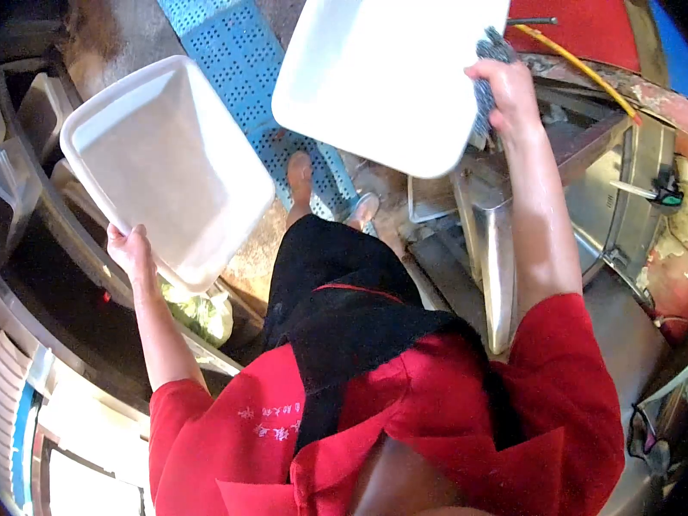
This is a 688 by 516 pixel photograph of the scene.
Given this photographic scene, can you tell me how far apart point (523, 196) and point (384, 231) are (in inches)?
38.51

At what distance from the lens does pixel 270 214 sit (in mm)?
1093

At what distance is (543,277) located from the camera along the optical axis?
0.23m

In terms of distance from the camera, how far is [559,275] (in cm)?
21.7

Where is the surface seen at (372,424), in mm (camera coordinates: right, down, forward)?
(18, 103, 141)

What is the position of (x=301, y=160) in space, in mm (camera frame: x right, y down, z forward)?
(-158, -369, 945)

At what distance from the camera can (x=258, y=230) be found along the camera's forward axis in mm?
1121

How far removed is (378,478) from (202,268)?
45.7 centimetres

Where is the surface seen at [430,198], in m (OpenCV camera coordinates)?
(0.387, -0.265, 1.126)

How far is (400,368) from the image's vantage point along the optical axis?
20.1 centimetres

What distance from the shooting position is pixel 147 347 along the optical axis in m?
0.28

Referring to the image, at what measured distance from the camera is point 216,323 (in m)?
0.94

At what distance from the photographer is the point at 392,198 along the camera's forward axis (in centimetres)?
118.2

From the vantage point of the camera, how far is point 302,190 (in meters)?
0.98
